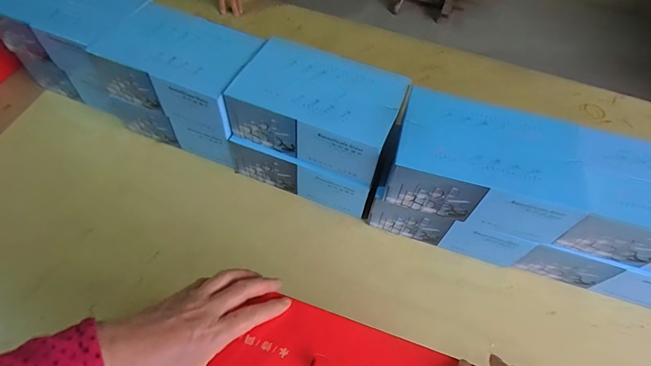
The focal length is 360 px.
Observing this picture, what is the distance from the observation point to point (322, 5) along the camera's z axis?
2.40m

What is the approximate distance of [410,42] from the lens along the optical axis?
1.10 meters

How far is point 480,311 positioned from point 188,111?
26.30 inches

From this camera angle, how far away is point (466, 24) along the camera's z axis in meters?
2.39

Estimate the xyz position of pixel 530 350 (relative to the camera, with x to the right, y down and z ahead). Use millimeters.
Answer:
(360, 295, 628)

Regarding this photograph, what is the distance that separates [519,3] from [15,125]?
8.989 feet

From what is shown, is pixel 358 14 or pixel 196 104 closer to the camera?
pixel 196 104

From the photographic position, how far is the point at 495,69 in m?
1.06

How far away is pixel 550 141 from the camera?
605mm

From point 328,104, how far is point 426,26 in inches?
79.79

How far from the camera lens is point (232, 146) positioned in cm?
74.0

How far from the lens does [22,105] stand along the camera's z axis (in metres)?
0.87

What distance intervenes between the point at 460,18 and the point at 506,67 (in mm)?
1522

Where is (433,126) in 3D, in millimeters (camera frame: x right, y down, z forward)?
(183, -96, 607)

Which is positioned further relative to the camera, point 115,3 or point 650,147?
point 115,3

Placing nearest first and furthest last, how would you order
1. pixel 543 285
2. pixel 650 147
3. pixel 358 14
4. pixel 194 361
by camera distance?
pixel 194 361 < pixel 650 147 < pixel 543 285 < pixel 358 14

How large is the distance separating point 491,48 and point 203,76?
96.40 inches

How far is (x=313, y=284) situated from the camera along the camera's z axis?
70.8 centimetres

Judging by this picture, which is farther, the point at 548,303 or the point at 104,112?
the point at 104,112

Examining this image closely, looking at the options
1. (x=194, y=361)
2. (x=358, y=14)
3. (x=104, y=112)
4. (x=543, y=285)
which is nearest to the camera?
(x=194, y=361)

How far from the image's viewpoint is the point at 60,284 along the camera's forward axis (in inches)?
25.73

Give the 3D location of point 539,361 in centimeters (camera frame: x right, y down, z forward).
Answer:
(36.9, 30.8, 61.8)

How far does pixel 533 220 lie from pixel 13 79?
1.21m
